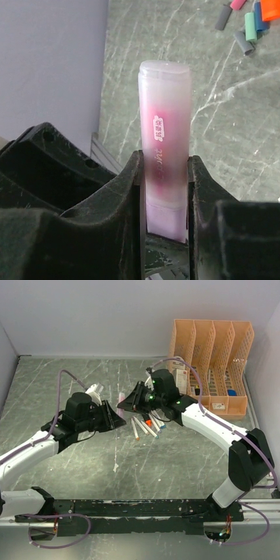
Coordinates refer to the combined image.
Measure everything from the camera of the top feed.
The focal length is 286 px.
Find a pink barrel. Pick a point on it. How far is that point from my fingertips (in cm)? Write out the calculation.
Where the fingertips would meet: at (172, 162), depth ≈ 14.9 cm
Pink barrel: at (164, 121), depth ≈ 12.5 cm
Forward = object depth - fingertip depth = 12.5 - 14.9 = -2.4 cm
Right of the fingertips ≈ -0.2 cm
Down from the fingertips ≈ -2.1 cm
Straight-line distance = sqrt(forward^2 + right^2 + down^2) = sqrt((-2.4)^2 + (-0.2)^2 + (-2.1)^2) = 3.2 cm
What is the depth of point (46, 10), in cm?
56.7
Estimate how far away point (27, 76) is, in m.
0.596
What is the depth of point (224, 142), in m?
0.385
